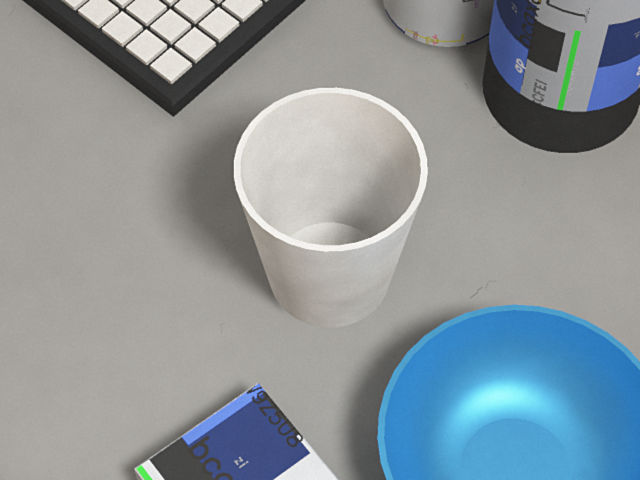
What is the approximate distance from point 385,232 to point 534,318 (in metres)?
0.097

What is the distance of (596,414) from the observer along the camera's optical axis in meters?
0.759

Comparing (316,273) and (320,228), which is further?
(320,228)

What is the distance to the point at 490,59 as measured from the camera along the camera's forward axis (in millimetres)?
837

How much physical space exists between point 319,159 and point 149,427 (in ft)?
0.515

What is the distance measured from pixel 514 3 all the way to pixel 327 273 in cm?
16.8

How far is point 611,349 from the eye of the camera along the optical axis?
74.4cm

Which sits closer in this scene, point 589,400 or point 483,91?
point 589,400

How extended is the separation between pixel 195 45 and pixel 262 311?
16.2cm

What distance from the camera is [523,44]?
0.787m

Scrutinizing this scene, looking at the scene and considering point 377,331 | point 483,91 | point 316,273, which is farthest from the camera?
point 483,91

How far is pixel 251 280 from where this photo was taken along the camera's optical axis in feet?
2.659

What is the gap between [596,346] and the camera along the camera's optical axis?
75.0 centimetres

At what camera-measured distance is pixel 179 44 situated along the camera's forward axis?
2.838 ft

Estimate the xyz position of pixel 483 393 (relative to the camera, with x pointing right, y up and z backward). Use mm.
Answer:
(80, -75, -770)

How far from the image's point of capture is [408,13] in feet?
2.837

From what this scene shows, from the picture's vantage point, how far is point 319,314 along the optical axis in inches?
30.71

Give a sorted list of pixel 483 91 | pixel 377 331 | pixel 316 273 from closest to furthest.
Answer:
pixel 316 273 → pixel 377 331 → pixel 483 91

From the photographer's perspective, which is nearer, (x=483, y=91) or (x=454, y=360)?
(x=454, y=360)

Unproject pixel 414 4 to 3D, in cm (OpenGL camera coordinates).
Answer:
(5.2, 12.9, -85.5)

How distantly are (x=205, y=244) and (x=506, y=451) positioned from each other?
0.191 meters

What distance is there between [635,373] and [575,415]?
42 mm

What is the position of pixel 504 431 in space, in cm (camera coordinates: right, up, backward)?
(9.0, -9.3, -76.4)
